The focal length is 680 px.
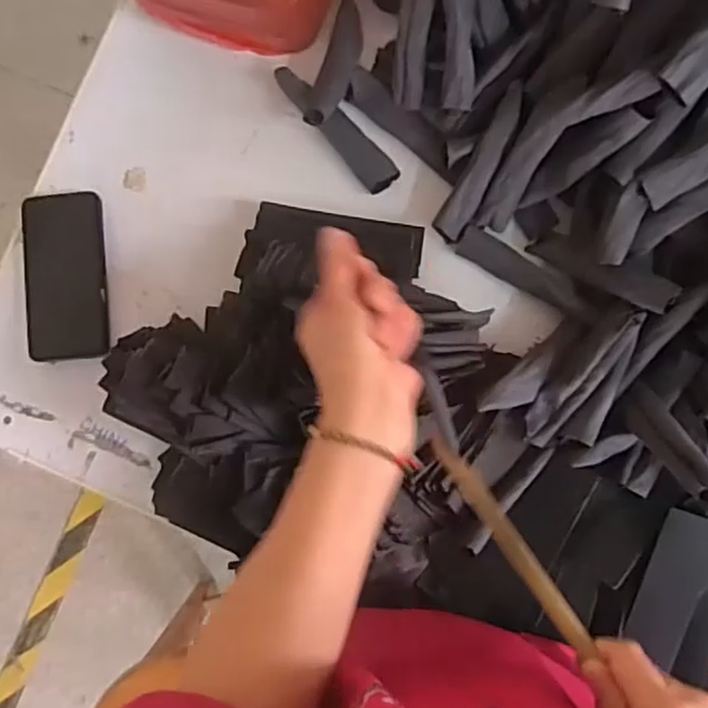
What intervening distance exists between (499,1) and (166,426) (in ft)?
1.587

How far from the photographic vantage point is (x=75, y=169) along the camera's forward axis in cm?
71.2

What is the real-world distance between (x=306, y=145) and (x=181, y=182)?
5.29 inches

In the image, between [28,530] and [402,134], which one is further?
[28,530]

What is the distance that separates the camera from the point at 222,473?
2.028 feet

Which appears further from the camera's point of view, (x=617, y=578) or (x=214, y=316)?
(x=214, y=316)

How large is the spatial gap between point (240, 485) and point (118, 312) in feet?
0.727

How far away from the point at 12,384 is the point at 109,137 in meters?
0.269

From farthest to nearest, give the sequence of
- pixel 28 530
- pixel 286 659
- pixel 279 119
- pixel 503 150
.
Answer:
1. pixel 28 530
2. pixel 279 119
3. pixel 503 150
4. pixel 286 659

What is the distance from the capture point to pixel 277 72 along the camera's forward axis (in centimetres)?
69.6

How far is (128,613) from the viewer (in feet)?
4.645

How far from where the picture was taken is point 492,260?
672mm

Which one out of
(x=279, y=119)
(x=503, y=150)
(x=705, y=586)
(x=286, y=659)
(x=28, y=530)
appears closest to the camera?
(x=286, y=659)

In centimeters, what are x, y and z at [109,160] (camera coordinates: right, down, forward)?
(-24.7, -19.5, 71.5)

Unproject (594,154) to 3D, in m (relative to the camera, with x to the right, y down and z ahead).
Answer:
(0.210, -0.172, 0.595)

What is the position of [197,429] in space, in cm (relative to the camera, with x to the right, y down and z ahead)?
(-13.5, 6.7, 59.0)

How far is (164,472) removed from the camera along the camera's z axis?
670 mm

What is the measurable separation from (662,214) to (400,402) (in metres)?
0.314

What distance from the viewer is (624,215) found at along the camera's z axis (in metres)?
0.586

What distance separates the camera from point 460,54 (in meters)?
0.613

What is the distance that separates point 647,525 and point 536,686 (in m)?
0.224

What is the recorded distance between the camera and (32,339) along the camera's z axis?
0.683 metres

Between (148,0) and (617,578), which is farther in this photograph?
(148,0)
